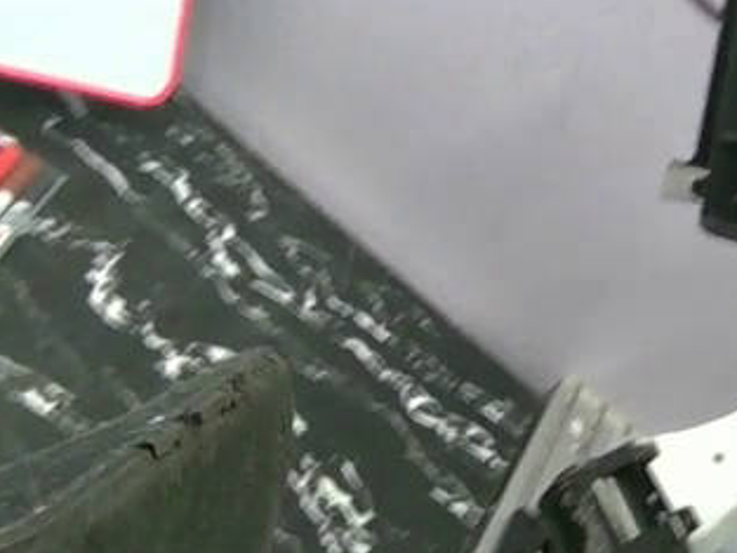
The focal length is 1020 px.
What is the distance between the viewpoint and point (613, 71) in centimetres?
75.7

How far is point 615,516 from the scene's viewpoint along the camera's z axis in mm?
542

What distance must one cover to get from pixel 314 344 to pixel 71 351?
0.568 ft

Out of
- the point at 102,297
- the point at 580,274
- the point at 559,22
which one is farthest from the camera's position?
the point at 580,274

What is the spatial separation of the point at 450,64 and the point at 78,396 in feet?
1.26

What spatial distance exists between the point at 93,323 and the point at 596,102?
0.39 m

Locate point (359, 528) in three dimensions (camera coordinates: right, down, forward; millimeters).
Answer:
(-3, 151, 630)

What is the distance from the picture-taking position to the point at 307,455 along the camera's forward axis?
650 millimetres

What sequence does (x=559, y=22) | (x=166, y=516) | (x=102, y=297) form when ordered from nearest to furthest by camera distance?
(x=166, y=516), (x=102, y=297), (x=559, y=22)

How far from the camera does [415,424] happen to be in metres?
0.73

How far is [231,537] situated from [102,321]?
1.718 ft

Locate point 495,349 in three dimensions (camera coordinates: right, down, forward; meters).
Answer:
(0.112, 0.063, 0.889)

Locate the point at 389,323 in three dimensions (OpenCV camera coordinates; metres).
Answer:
(0.020, 0.036, 0.799)

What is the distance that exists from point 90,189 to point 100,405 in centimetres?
18.2

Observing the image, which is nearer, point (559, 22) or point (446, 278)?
point (559, 22)

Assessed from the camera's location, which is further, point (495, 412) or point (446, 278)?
point (446, 278)

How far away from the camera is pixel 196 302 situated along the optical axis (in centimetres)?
69.5

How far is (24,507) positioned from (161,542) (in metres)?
0.02

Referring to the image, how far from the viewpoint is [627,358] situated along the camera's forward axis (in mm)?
844

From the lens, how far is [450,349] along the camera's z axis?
81.9cm

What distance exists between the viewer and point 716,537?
1.776ft

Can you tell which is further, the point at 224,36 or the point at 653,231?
the point at 224,36

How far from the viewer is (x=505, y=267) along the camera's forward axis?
2.803 feet
